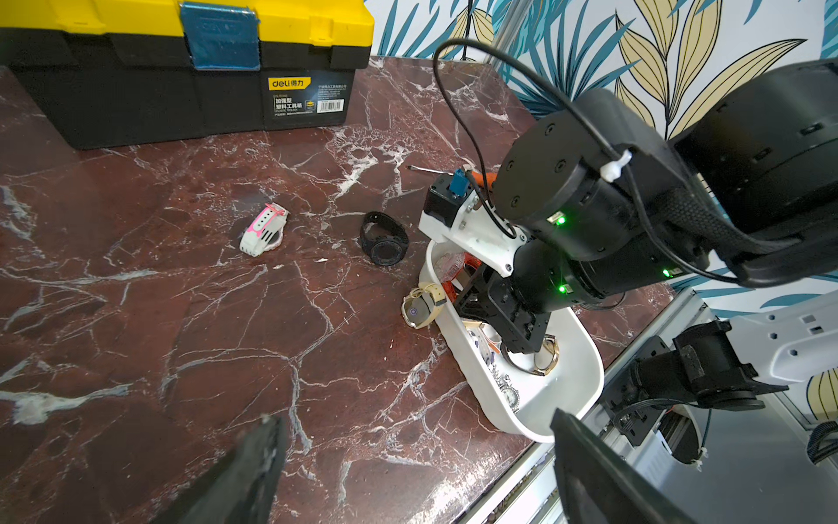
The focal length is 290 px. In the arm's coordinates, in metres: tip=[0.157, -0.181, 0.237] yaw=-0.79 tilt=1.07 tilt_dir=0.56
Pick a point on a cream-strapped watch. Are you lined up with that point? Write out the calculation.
Cream-strapped watch: at (422, 305)
Going straight down, the gripper lands at: (328, 446)
Offset right in the image: about 0.078 m
Offset up in the image: about 0.128 m
Image right, in the arm's axes = (cos(yaw), sin(yaw)) = (cos(-0.79), sin(-0.79)) = (0.704, -0.710)
Image up, in the arm's axes = (-sin(yaw), cos(yaw)) = (0.710, 0.704)
Move = offset right * image right + offset up * image up = 0.078 * (0.704, -0.710) + 0.128 * (0.710, 0.704) = (0.146, 0.035) m
New position = tip + move = (0.157, -0.181) + (0.146, 0.035) = (0.303, -0.146) m
Length of the move = sqrt(0.146^2 + 0.035^2) = 0.150 m
Lined up (within 0.02 m)? 0.150 >= 0.02, so no
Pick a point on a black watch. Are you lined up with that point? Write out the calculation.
Black watch: at (385, 241)
Going straight down, the gripper lands at: (328, 446)
Offset right in the image: about 0.032 m
Offset up in the image: about 0.201 m
Image right, in the arm's axes = (cos(yaw), sin(yaw)) = (cos(-0.79), sin(-0.79)) = (0.704, -0.710)
Image up, in the arm's axes = (-sin(yaw), cos(yaw)) = (0.710, 0.704)
Move = offset right * image right + offset up * image up = 0.032 * (0.704, -0.710) + 0.201 * (0.710, 0.704) = (0.165, 0.119) m
New position = tip + move = (0.157, -0.181) + (0.165, 0.119) = (0.322, -0.062) m
Length of the move = sqrt(0.165^2 + 0.119^2) = 0.203 m
Lined up (within 0.02 m)? 0.203 >= 0.02, so no
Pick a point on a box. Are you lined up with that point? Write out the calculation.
Box: at (585, 408)
Going straight down, the gripper lands at: (328, 446)
Offset right in the image: about 0.261 m
Offset up in the image: about 0.033 m
Image right, in the arm's axes = (cos(yaw), sin(yaw)) = (cos(-0.79), sin(-0.79)) = (0.704, -0.710)
Image up, in the arm's axes = (-sin(yaw), cos(yaw)) = (0.710, 0.704)
Move = offset right * image right + offset up * image up = 0.261 * (0.704, -0.710) + 0.033 * (0.710, 0.704) = (0.207, -0.162) m
New position = tip + move = (0.157, -0.181) + (0.207, -0.162) = (0.364, -0.343) m
Length of the move = sqrt(0.207^2 + (-0.162)^2) = 0.263 m
Lined up (within 0.02 m)? 0.263 >= 0.02, so no
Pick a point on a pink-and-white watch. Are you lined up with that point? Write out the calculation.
Pink-and-white watch: at (262, 229)
Going straight down, the gripper lands at: (328, 446)
Offset right in the image: about -0.103 m
Offset up in the image: about 0.187 m
Image right, in the arm's axes = (cos(yaw), sin(yaw)) = (cos(-0.79), sin(-0.79)) = (0.704, -0.710)
Image up, in the arm's axes = (-sin(yaw), cos(yaw)) = (0.710, 0.704)
Move = offset right * image right + offset up * image up = -0.103 * (0.704, -0.710) + 0.187 * (0.710, 0.704) = (0.060, 0.205) m
New position = tip + move = (0.157, -0.181) + (0.060, 0.205) = (0.217, 0.024) m
Length of the move = sqrt(0.060^2 + 0.205^2) = 0.214 m
Lined up (within 0.02 m)? 0.214 >= 0.02, so no
